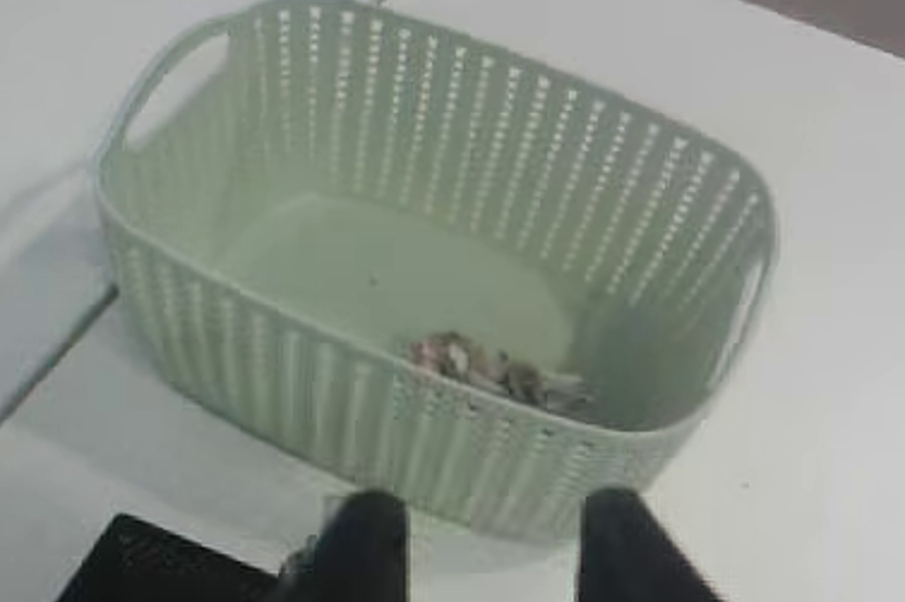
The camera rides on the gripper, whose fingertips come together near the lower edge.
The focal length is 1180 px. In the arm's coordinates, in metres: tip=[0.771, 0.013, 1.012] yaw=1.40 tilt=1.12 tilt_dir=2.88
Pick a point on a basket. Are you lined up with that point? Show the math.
Basket: pixel (426, 269)
Going straight down, the gripper lands: below the picture
Offset right in the picture ≈ 0.021 m
Offset up in the picture ≈ 0.269 m
Picture right, in the arm's axes = (cos(yaw), sin(yaw)) = (cos(1.40), sin(1.40)) = (0.170, 0.985)
Picture up, in the arm's axes = (-sin(yaw), cos(yaw)) = (-0.985, 0.170)
Move = offset right * picture right + offset up * picture up = 0.021 * (0.170, 0.985) + 0.269 * (-0.985, 0.170) = (-0.261, 0.066) m
Goal = tip + move = (0.771, 0.013) + (-0.261, 0.066) = (0.510, 0.079) m
Length of the move = sqrt((-0.261)^2 + 0.066^2) = 0.269 m
Lined up (within 0.02 m)? 0.269 >= 0.02, so no
